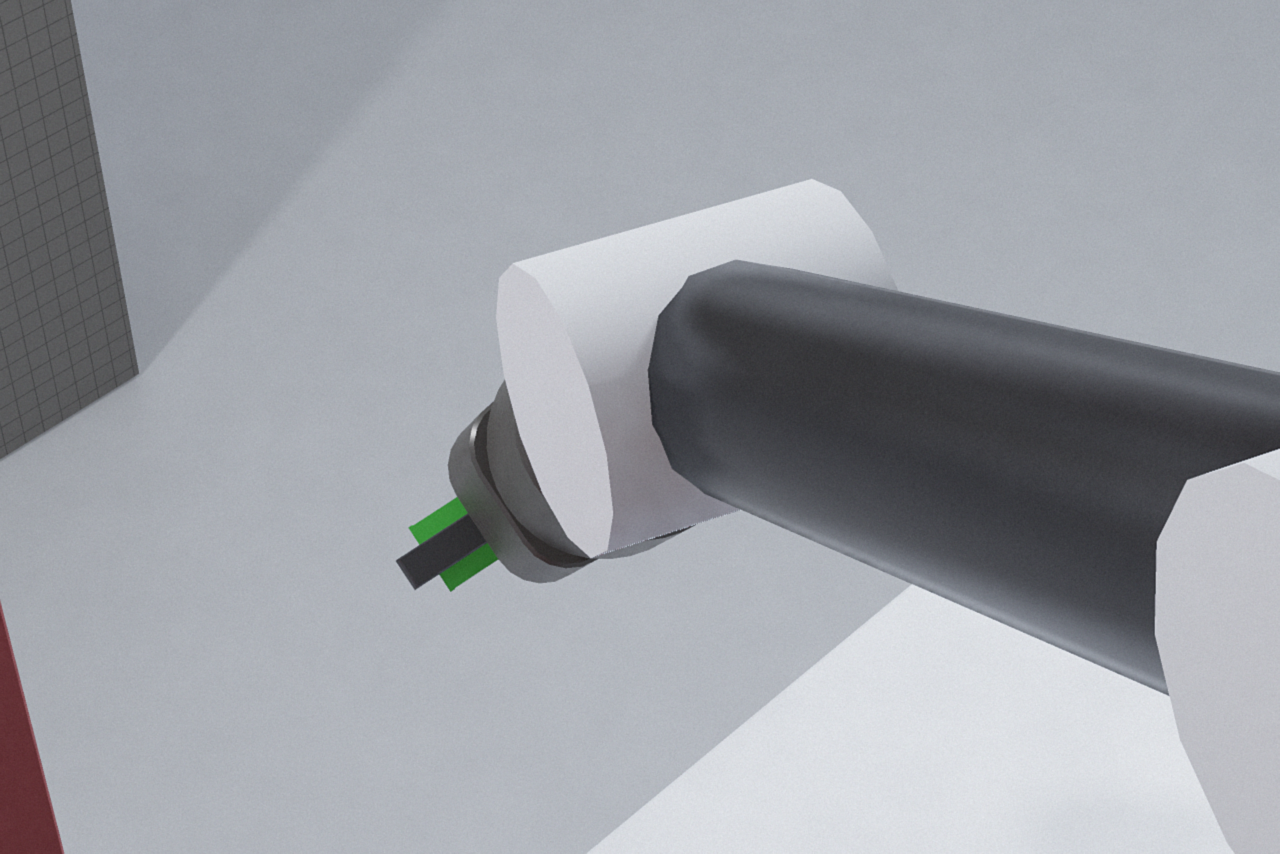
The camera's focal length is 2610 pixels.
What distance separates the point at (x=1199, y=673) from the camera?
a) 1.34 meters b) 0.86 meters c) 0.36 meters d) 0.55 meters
c)
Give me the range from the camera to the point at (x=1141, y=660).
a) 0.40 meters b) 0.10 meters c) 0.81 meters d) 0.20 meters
a)
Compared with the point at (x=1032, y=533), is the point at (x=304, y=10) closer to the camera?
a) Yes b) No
b)
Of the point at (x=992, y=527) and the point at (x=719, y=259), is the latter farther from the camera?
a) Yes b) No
a)
